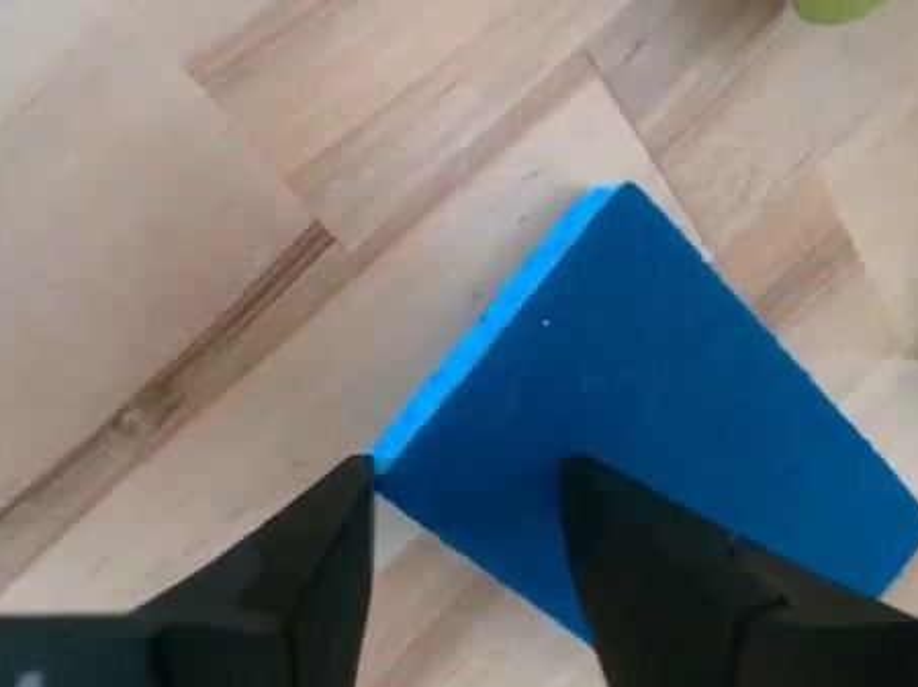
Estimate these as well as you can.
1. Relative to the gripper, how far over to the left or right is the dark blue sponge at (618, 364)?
22 mm to the right
